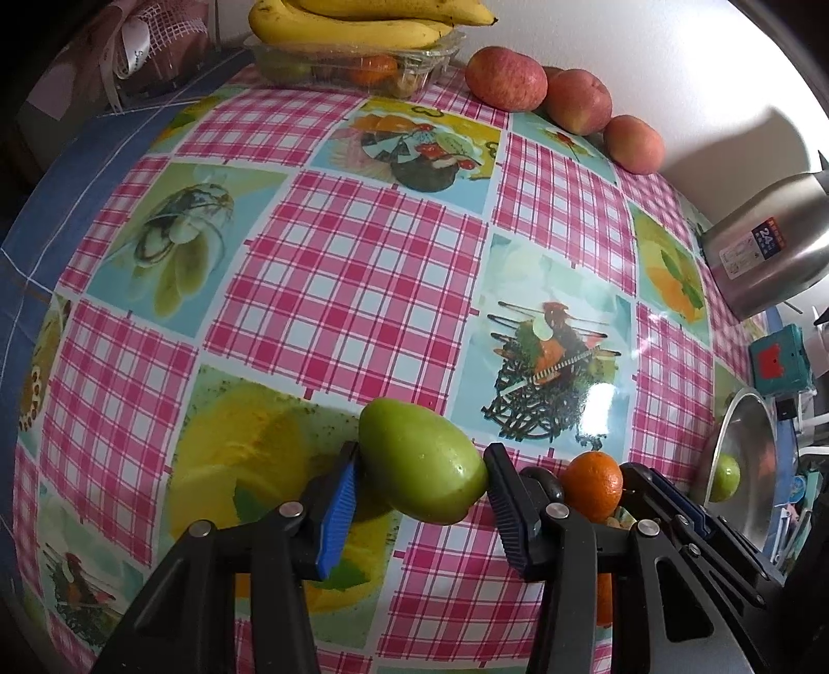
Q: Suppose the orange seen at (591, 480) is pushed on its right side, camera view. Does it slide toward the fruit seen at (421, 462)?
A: Yes
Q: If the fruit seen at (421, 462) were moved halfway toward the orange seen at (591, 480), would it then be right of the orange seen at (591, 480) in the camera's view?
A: No
